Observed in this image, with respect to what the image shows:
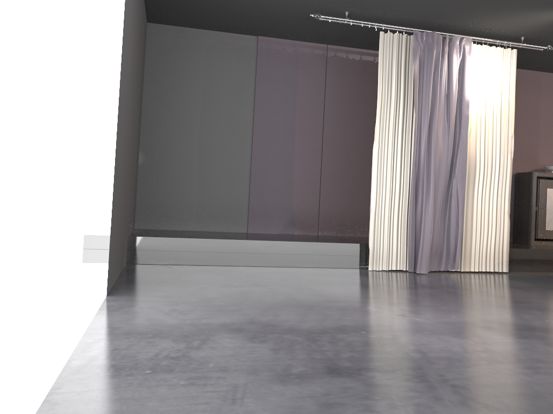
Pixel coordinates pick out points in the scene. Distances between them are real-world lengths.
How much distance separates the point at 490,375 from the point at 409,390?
1.68ft

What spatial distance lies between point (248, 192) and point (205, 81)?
5.25 feet

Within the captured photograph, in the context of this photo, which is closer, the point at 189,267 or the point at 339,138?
the point at 189,267

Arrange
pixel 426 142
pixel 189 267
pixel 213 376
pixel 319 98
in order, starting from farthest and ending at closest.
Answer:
1. pixel 319 98
2. pixel 426 142
3. pixel 189 267
4. pixel 213 376

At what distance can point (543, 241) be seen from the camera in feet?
23.1

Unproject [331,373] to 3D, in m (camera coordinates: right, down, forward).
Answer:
(0.25, 0.88, 2.22)

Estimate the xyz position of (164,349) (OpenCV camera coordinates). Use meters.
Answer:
(-0.57, 0.85, 2.44)

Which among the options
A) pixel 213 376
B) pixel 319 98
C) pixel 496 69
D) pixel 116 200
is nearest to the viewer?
pixel 213 376

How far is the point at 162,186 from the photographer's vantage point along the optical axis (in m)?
6.26

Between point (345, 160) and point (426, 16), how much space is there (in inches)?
85.5

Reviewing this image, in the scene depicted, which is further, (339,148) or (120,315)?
(339,148)

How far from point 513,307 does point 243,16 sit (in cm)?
433

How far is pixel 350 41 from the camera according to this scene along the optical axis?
21.5 ft

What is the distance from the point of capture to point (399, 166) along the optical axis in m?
5.71

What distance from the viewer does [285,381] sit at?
2.09 metres

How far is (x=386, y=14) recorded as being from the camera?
18.3 feet

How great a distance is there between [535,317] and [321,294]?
5.39ft

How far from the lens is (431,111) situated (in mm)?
5674

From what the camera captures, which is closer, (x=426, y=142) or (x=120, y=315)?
(x=120, y=315)

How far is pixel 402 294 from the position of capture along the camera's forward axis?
13.9 ft

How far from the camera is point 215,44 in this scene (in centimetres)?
644

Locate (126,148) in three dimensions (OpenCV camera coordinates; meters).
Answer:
(-1.40, -0.33, 4.46)

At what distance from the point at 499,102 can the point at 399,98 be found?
1.37 m
